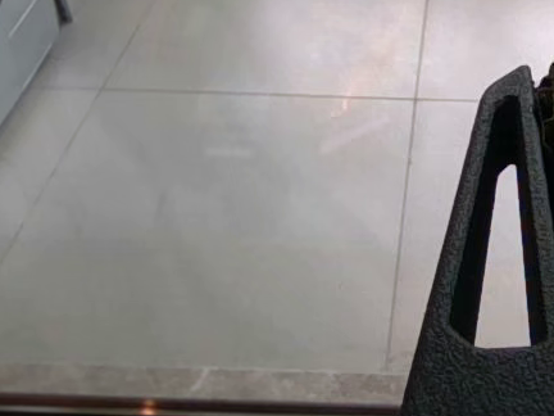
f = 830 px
(1) how far is it point column 173, row 32 to point column 53, row 258
In feet, please. Return JSON.
Solution: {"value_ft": 2.0}
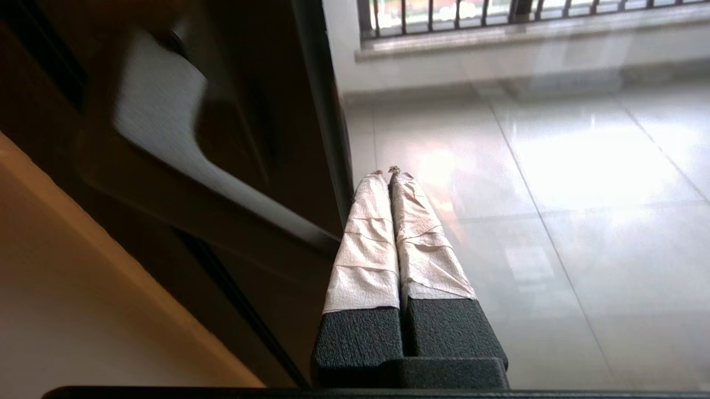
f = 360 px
(2) how far is it point column 630, row 197 to point column 477, row 197
In feet, please. Return JSON.
Solution: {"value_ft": 1.9}
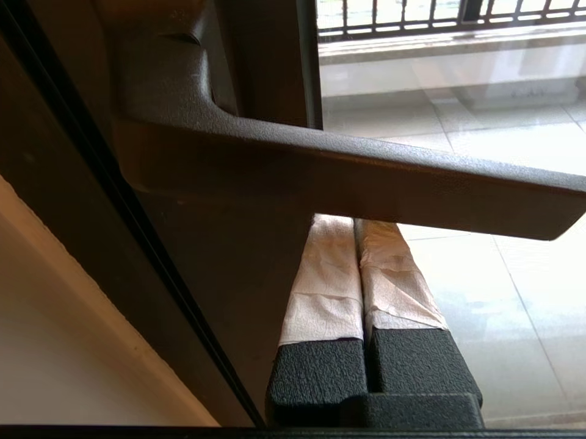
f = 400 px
(3) how far is it point column 539, row 384 to point column 486, row 320
In feet, please. Return JSON.
Solution: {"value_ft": 0.7}
